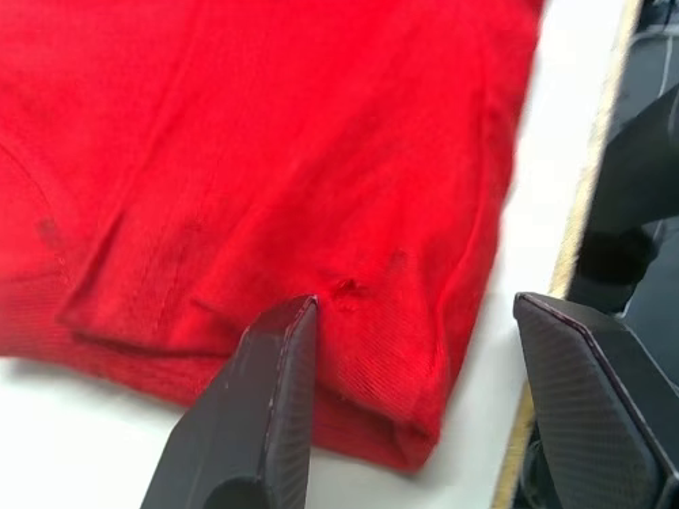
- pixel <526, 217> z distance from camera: 11.4 cm
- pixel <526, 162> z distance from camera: 11.9 cm
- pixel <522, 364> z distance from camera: 10.0 cm
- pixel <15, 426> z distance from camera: 11.2 cm
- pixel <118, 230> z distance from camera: 10.8 cm
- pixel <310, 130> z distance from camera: 11.6 cm
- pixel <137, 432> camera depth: 10.8 cm
